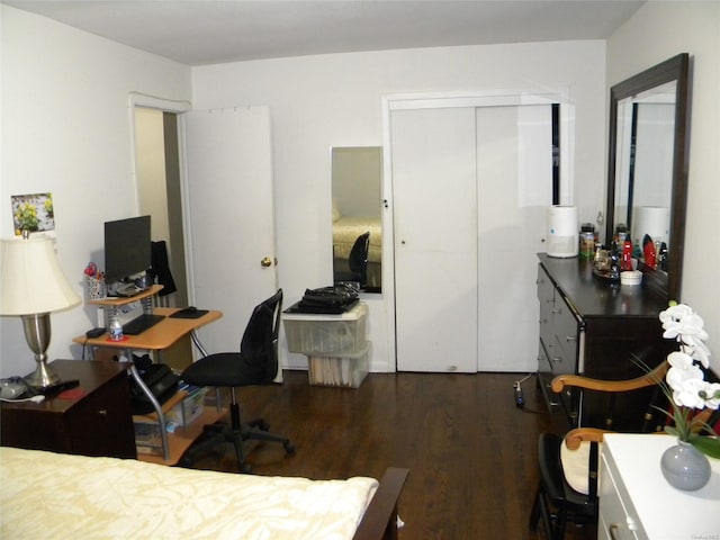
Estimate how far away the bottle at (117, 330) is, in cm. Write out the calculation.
Edges: (115, 316), (117, 341)
Physical span ≈ 13.2 cm
Span in the image = sqrt((117 - 115)^2 + (341 - 316)^2) = 25 px
Focal length ≈ 610 px
Depth = focal length * physical span / span in the image = 610 * 13.2 / 25 = 322.1 cm
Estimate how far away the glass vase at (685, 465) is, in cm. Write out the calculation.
Edges: (685, 442), (685, 491)
Physical span ≈ 13.2 cm
Span in the image = 491 - 442 = 49 px
Depth = focal length * physical span / span in the image = 610 * 13.2 / 49 = 164.3 cm
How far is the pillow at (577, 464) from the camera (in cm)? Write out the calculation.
Edges: (585, 441), (583, 494)
Physical span ≈ 20.9 cm
Span in the image = sqrt((585 - 583)^2 + (494 - 441)^2) = 53 px
Depth = focal length * physical span / span in the image = 610 * 20.9 / 53 = 240.5 cm
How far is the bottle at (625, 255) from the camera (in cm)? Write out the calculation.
Edges: (627, 235), (627, 271)
Physical span ≈ 19.5 cm
Span in the image = 271 - 235 = 36 px
Depth = focal length * physical span / span in the image = 610 * 19.5 / 36 = 330.4 cm
